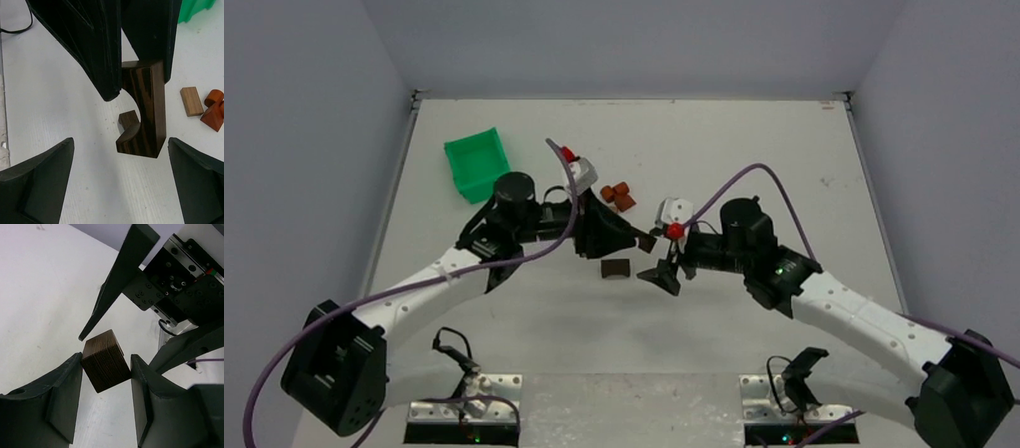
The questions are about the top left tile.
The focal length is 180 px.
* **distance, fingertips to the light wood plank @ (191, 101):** 10.0 in
